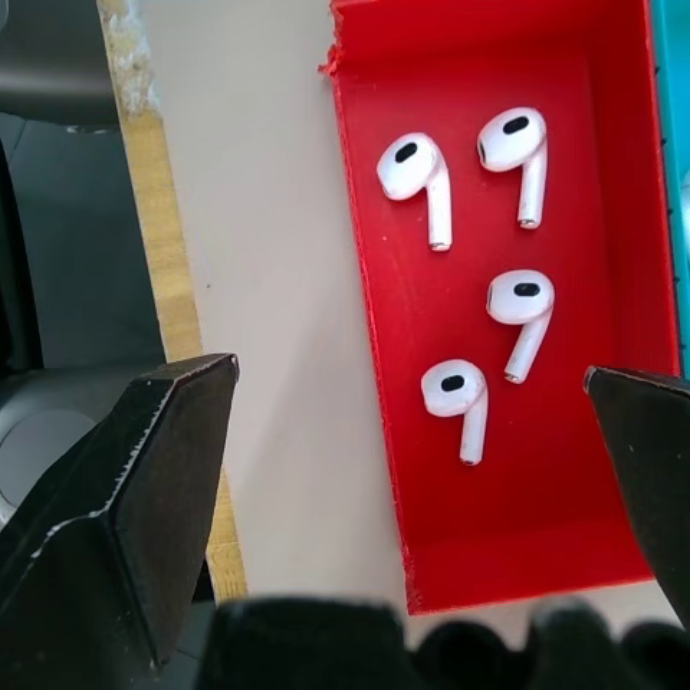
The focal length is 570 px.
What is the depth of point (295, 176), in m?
0.162
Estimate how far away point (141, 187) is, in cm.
16.3
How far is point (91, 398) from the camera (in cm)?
31.8
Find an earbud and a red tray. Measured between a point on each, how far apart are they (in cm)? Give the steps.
Earbud: pixel (513, 137), depth ≈ 14.8 cm
Red tray: pixel (529, 523), depth ≈ 16.7 cm
Difference in the image plane ≈ 10.7 cm
Depth difference = 16.7 − 14.8 = 1.9 cm
Straight-line distance = √(difference in the image plane² + depth difference²) = √(10.7² + 1.9²) = 10.9 cm
